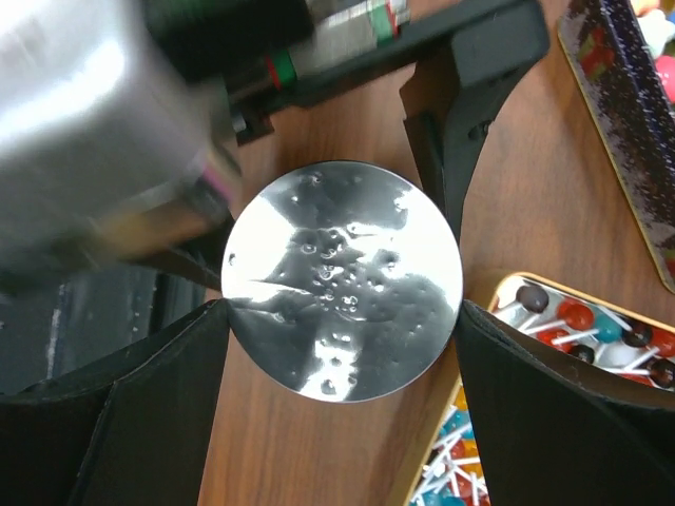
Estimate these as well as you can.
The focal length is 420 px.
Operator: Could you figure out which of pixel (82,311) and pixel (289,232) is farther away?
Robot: Pixel (82,311)
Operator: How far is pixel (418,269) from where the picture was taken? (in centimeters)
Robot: 13.8 cm
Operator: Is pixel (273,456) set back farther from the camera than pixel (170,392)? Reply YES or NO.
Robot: YES
